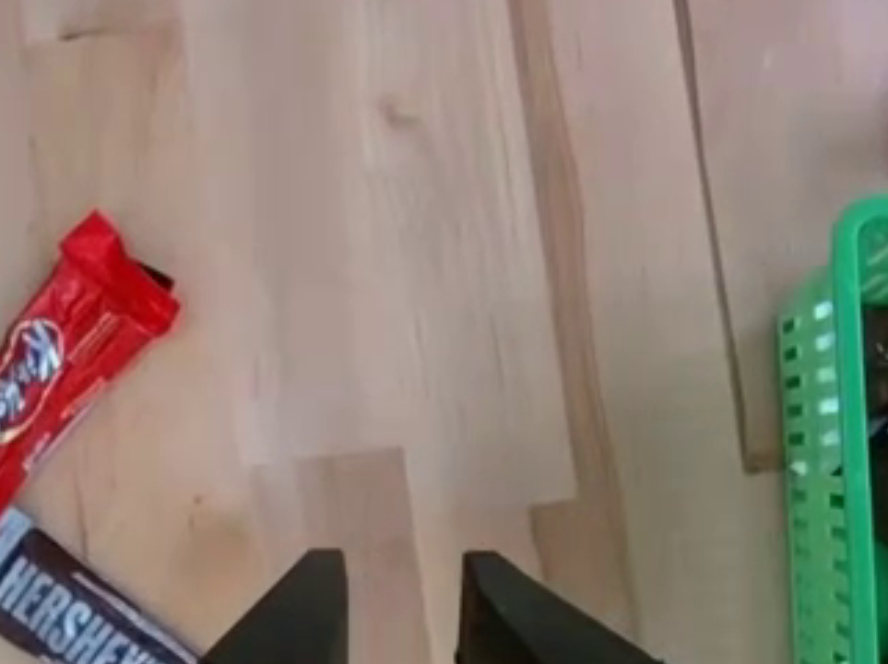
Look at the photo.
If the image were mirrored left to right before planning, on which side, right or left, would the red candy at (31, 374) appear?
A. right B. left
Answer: A.
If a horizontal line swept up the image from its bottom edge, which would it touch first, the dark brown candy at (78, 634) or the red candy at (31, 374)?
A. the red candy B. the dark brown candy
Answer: B.
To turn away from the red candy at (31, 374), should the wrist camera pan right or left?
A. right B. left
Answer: A.
